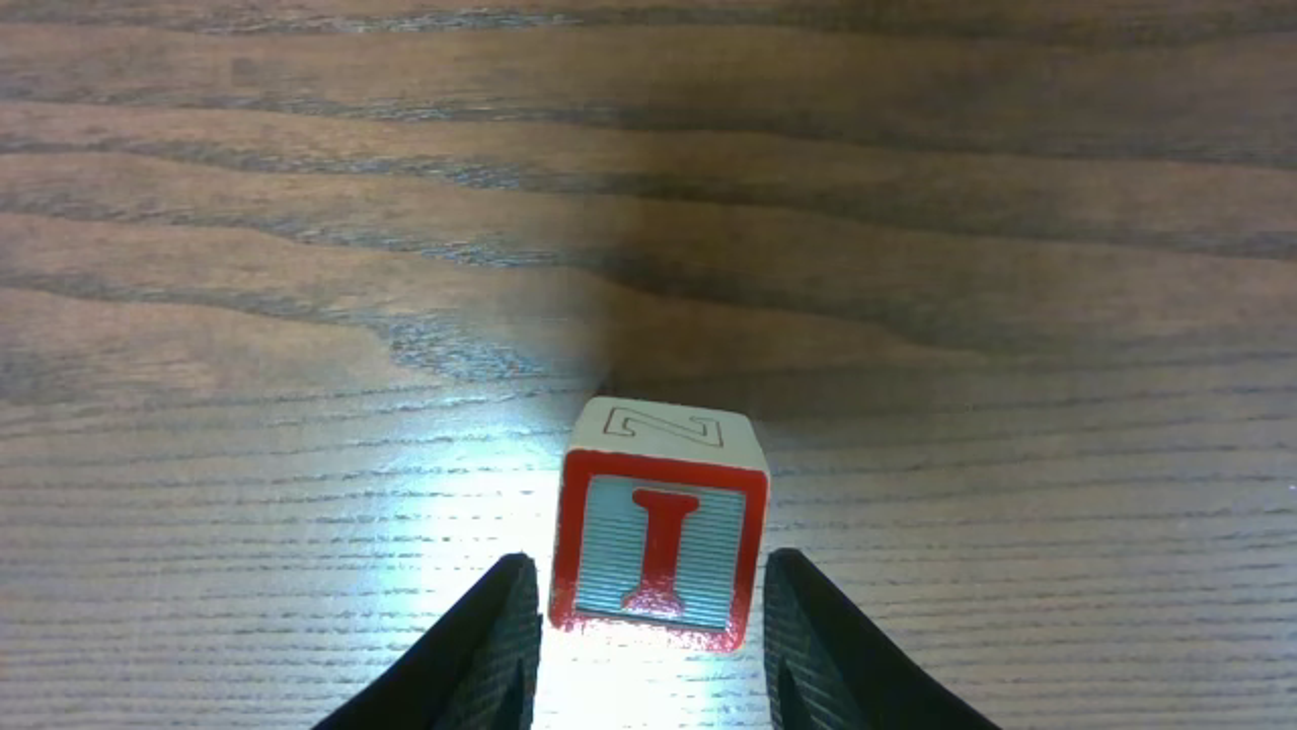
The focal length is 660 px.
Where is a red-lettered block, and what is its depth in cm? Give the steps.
Position in the image: (663, 497)
Opposite edges: (559, 508), (758, 537)
Size in the image = √((758 − 559)² + (537 − 508)²) = 201 px
Actual size ≈ 2.8 cm
Distance from the camera = focal length × actual size ÷ size in the image = 660 × 2.8 ÷ 201 = 9.2 cm
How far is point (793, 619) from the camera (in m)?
0.074
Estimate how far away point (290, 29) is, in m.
0.114
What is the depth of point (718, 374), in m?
0.121
